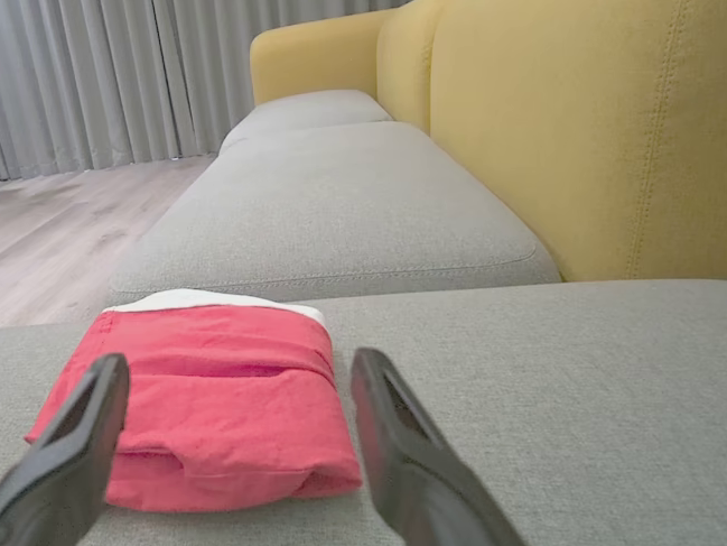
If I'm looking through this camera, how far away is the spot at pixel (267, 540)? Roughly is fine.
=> The distance from the camera to the spot at pixel (267, 540) is 23 cm.
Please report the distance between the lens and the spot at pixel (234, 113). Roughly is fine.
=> Seen from the camera, the spot at pixel (234, 113) lies at a depth of 361 cm.
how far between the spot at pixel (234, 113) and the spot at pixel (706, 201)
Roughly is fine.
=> The Euclidean distance from the spot at pixel (234, 113) to the spot at pixel (706, 201) measures 337 cm.
